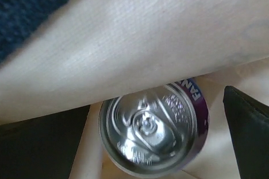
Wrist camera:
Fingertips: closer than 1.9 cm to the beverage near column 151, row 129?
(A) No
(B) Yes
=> A
